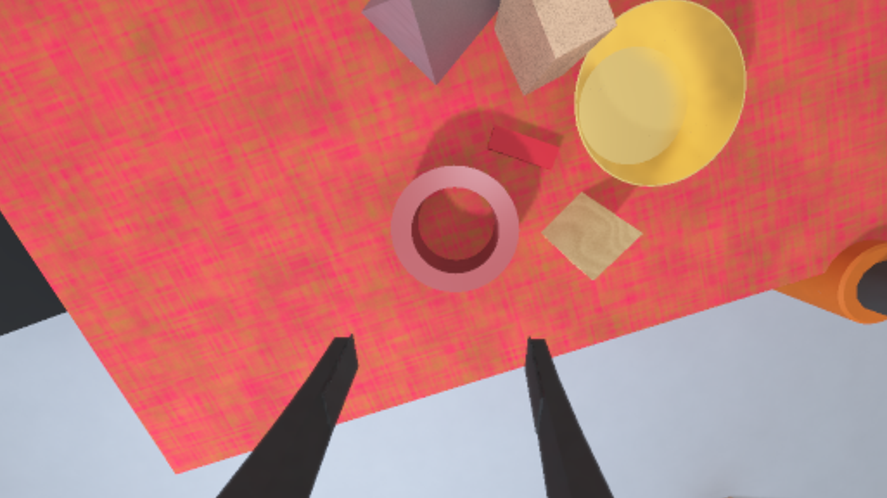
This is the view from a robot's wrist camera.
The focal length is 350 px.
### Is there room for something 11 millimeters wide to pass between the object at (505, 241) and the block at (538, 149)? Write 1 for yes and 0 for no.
1

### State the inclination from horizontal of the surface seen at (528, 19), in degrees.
90

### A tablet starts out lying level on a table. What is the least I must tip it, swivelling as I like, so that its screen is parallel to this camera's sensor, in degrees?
13

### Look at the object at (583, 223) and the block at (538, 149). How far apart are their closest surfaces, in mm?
39

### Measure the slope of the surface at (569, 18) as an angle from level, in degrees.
0

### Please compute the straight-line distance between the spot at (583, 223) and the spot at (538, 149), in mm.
81

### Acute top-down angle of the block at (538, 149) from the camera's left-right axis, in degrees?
17

